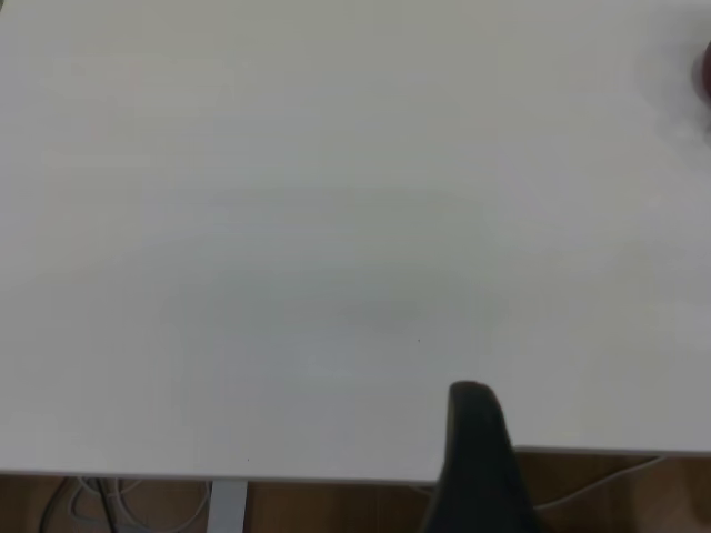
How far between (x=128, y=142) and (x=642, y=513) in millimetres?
1282

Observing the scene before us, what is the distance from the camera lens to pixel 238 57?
592 mm

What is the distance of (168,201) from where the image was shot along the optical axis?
0.533 m

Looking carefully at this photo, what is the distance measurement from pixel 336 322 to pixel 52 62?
0.342 m

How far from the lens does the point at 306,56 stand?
593 mm

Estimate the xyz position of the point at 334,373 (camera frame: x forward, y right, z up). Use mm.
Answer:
(477, -20, -70)

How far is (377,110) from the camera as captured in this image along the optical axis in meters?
0.569

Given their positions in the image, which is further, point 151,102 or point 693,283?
point 151,102

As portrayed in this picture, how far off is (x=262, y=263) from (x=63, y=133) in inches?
8.04

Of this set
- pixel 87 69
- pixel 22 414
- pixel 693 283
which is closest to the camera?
pixel 22 414

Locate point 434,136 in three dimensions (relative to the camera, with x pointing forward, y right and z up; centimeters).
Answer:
(55.9, 5.9, 11.4)

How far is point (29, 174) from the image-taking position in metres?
0.543

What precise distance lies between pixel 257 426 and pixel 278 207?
0.561 feet

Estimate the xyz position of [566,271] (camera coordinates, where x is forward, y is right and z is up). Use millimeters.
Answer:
(509, 151, 2)

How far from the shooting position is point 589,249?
51.7 centimetres

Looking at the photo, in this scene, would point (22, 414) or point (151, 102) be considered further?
point (151, 102)

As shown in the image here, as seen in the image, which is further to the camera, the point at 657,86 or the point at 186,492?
the point at 186,492

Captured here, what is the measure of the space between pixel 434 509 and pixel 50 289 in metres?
0.478

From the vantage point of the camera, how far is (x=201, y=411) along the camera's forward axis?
0.466 meters

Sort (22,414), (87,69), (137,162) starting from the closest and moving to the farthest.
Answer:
1. (22,414)
2. (137,162)
3. (87,69)

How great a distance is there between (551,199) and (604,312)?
0.324 feet

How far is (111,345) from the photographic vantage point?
19.10 inches

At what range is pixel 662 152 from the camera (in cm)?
55.2
